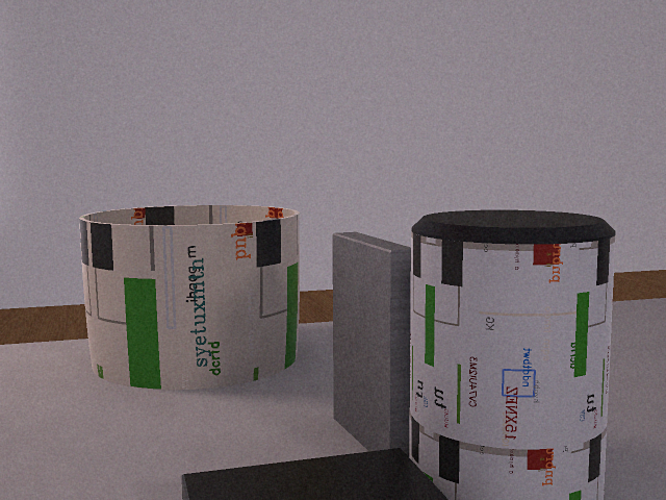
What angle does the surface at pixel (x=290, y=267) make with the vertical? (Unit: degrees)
About 1 deg.
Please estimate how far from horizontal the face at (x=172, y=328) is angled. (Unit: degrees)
About 88 deg.
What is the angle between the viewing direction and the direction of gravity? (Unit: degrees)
About 82 deg.
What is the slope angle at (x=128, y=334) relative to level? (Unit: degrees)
About 88 deg.
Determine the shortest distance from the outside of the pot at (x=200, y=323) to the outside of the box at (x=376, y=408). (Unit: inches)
About 3.0 in.
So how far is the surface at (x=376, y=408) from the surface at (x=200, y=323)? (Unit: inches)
About 5.3 in.
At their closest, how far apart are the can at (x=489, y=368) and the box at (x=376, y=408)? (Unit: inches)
About 0.2 in.
